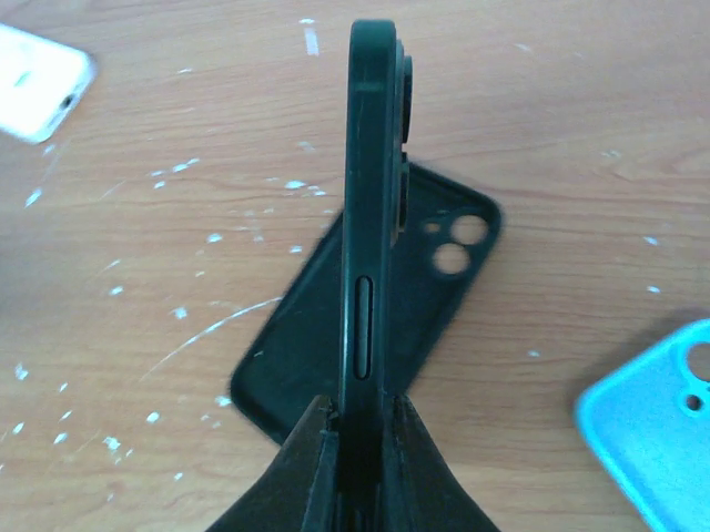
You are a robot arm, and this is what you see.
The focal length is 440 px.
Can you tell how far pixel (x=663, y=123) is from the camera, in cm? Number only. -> 21.2
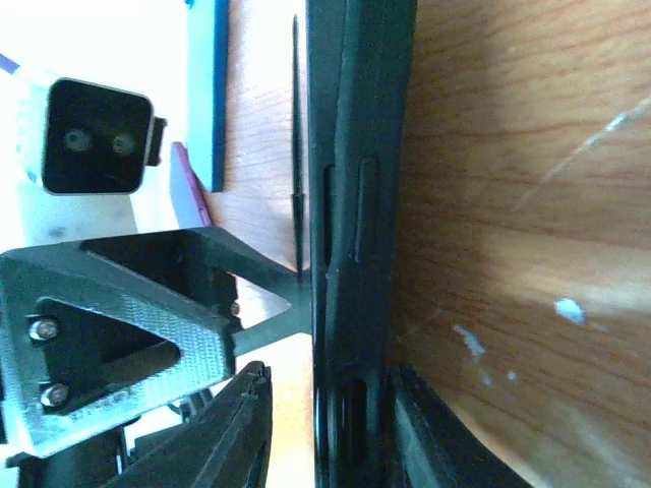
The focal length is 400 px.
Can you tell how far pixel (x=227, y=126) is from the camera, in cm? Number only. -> 23.5
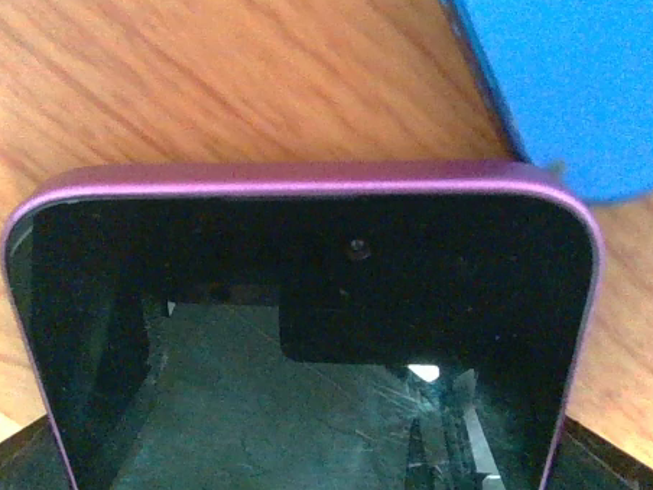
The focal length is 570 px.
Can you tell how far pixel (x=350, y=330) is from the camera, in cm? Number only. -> 7.1
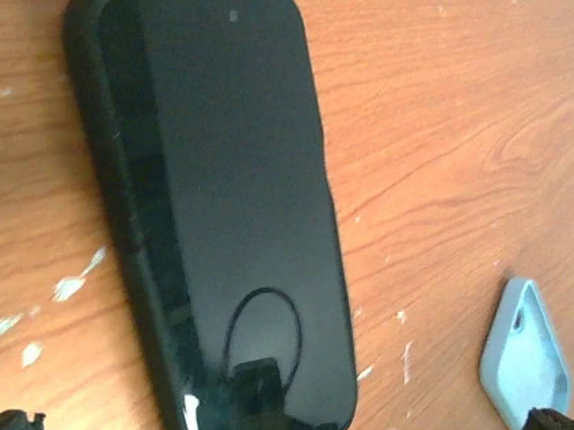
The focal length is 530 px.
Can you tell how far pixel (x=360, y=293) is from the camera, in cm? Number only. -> 21.2
